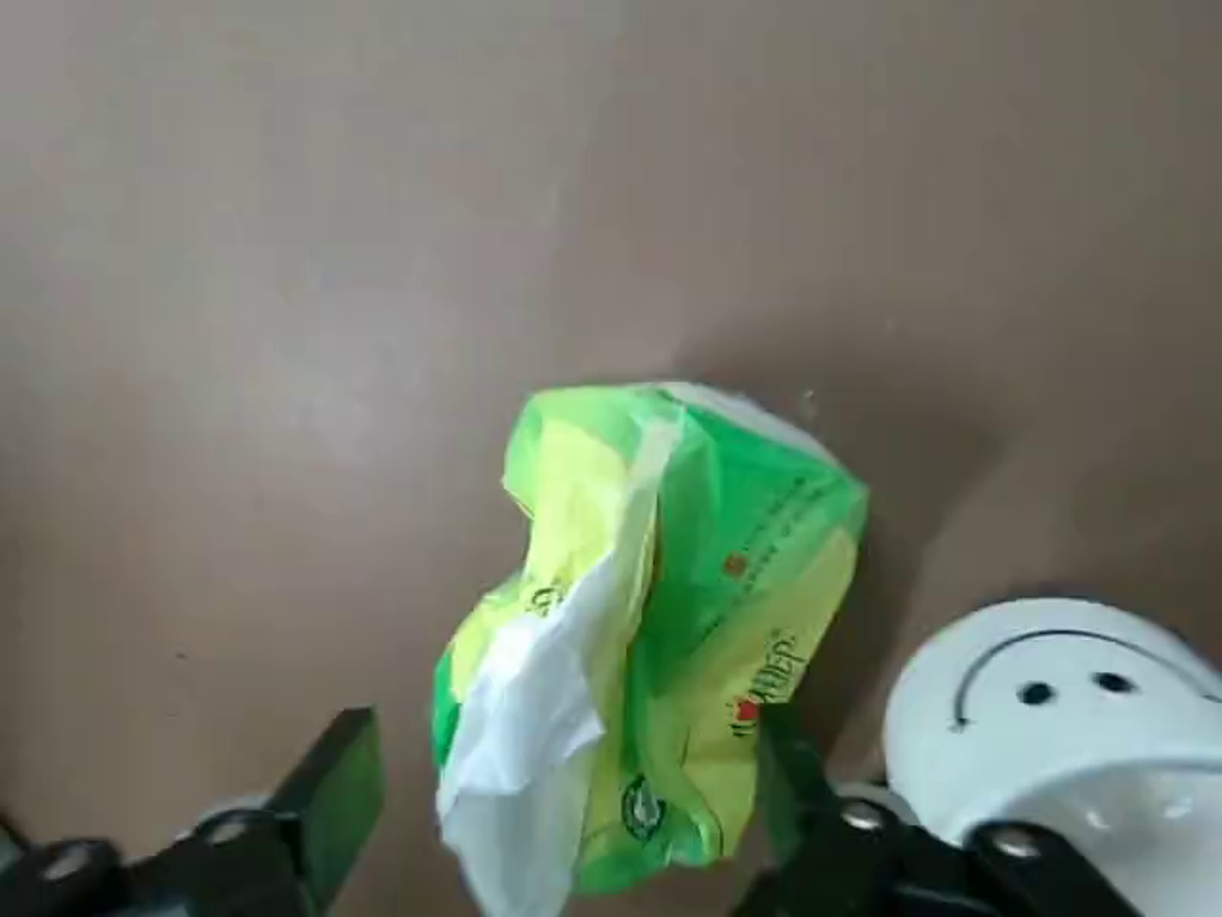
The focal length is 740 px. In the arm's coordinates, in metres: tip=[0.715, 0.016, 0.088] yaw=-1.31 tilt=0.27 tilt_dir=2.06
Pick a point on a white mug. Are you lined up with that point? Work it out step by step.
White mug: pixel (1070, 717)
Spot straight below the gripper: (572, 720)
Error right in the image ≈ 0.097 m
Error up in the image ≈ 0.006 m
Image right, in the arm's axes = (cos(yaw), sin(yaw)) = (cos(-1.31), sin(-1.31)) = (0.258, -0.966)
Image up, in the arm's axes = (-sin(yaw), cos(yaw)) = (0.966, 0.258)
Move = error right × image right + error up × image up = 0.097 × (0.258, -0.966) + 0.006 × (0.966, 0.258) = (0.031, -0.092) m
Target = tip + move = (0.715, 0.016) + (0.031, -0.092) = (0.746, -0.076) m
Length of the move = √(0.031² + (-0.092)²) = 0.097 m
Lined up (within 0.02 m)? 0.097 ≥ 0.02, so no
